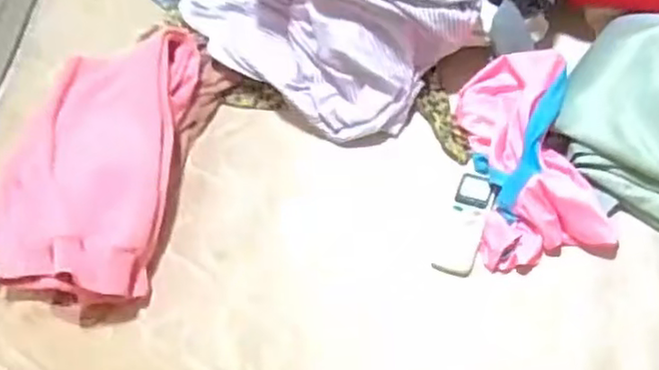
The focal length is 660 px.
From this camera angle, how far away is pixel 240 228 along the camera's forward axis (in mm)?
1035

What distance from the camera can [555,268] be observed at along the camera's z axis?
86.3 centimetres

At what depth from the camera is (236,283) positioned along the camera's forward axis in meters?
0.989

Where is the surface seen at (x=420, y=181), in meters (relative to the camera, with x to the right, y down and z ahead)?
(0.138, -0.004, 0.992)

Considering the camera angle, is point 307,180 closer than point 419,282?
No

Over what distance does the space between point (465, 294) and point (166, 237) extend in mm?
440

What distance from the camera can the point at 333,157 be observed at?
1055 mm

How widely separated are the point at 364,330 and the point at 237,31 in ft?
1.652

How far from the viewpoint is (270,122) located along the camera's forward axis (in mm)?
1090

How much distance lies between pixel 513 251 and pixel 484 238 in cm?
4.7

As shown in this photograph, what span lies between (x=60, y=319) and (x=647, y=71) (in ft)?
2.930

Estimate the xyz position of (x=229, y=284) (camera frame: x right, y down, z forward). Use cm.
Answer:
(-13.4, 14.6, 99.0)

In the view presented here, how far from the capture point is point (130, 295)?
3.156 ft

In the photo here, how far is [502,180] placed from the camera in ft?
3.011

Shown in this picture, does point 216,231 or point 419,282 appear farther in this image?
point 216,231

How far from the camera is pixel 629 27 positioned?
0.959 m

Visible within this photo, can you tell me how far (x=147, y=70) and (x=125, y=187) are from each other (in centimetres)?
22.9

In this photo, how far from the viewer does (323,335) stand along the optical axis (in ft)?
3.012

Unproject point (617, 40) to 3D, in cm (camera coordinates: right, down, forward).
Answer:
(42.9, -21.9, 95.2)

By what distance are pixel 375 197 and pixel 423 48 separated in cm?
24.5
